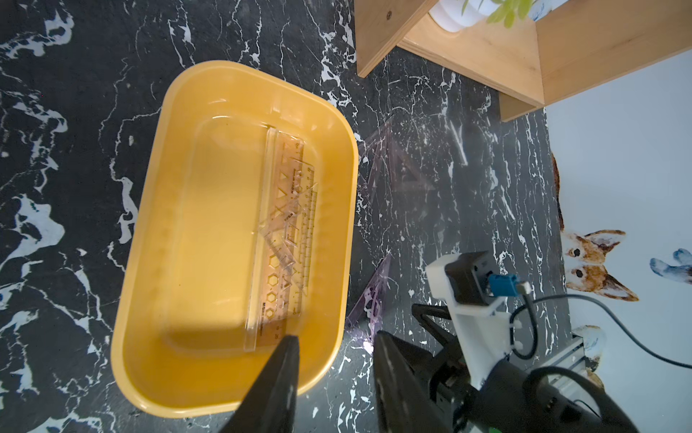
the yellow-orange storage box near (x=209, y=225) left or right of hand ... Left.
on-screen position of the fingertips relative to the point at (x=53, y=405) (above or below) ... Above.
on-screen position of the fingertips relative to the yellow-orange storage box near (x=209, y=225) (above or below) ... Below.
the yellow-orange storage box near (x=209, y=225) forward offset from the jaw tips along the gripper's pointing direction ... 5.4 in.
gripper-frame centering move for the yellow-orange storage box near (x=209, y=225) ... 4.8 in to the left; 1.1 in down.
